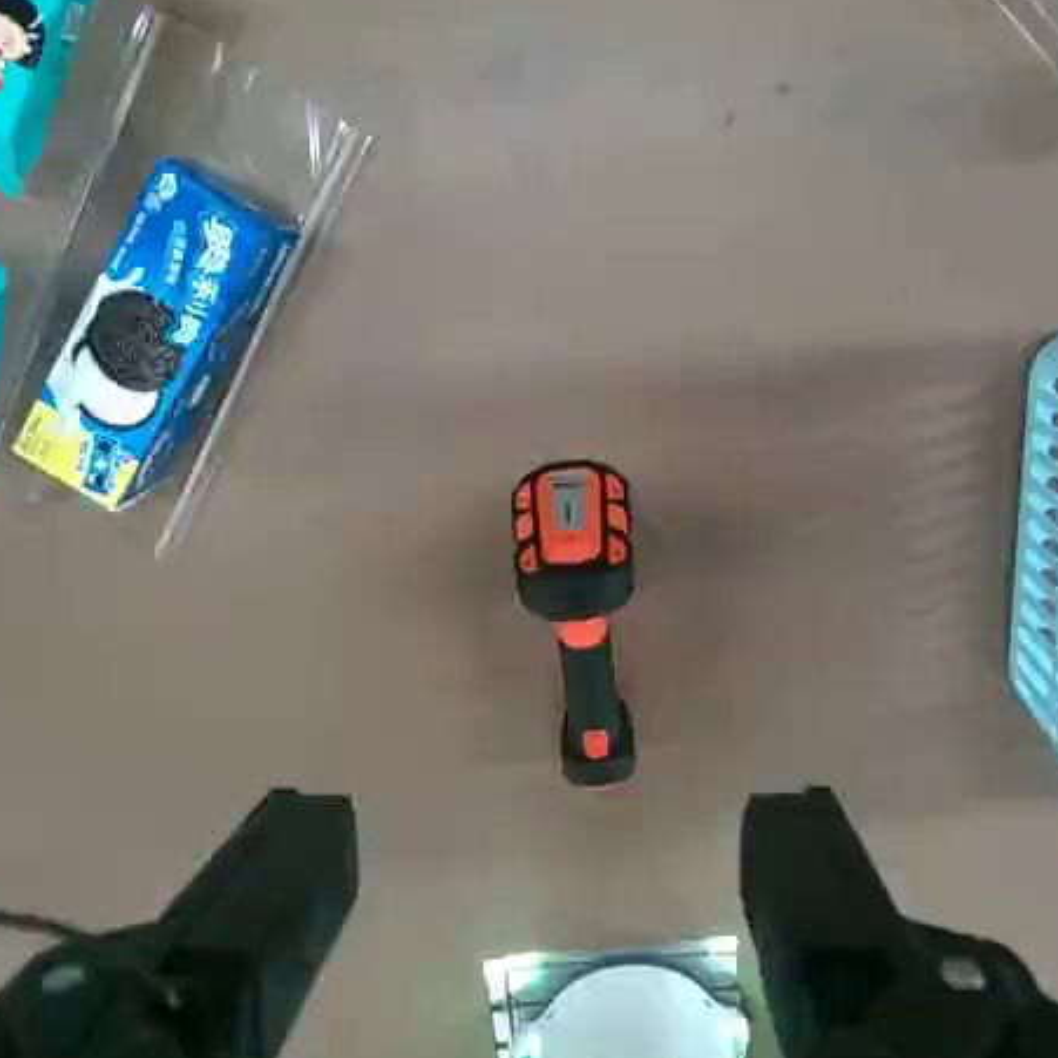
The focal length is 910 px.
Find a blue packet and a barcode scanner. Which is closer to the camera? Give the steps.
Blue packet: pixel (148, 336), depth ~ 45.9 cm
Barcode scanner: pixel (573, 582), depth ~ 50.5 cm
Depths: 45.9 < 50.5
Closer to the camera: blue packet
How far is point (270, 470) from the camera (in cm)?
57.1
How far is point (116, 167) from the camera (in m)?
0.499
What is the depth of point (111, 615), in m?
0.599
